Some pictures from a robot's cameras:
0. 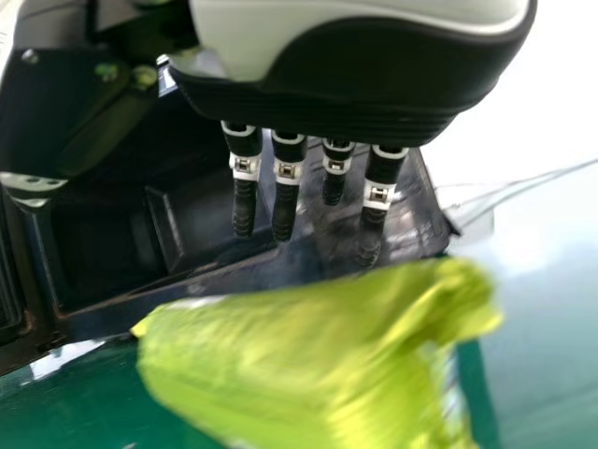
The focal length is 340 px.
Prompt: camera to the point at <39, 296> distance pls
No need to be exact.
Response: 33 cm from the camera.

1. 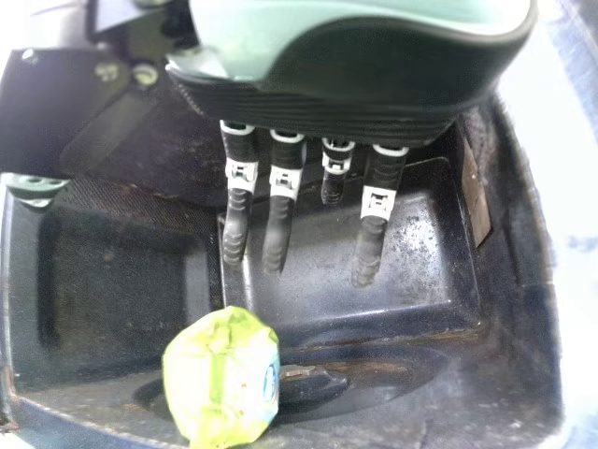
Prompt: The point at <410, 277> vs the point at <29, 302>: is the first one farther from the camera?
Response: Yes

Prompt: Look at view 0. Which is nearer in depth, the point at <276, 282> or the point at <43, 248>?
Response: The point at <276, 282>, by the look of it.

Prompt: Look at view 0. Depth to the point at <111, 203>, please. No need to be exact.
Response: Depth: 47 cm.

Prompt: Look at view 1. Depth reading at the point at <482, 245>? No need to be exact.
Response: Estimated at 21 cm.

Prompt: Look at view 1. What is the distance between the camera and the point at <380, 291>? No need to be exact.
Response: Approximately 35 cm.

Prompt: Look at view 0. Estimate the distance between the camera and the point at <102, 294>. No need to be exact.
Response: I'd estimate 41 cm.

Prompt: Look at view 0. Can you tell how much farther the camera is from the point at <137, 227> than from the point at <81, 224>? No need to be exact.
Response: By about 11 cm.

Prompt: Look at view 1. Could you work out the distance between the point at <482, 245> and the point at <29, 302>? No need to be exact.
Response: Roughly 31 cm in a straight line.

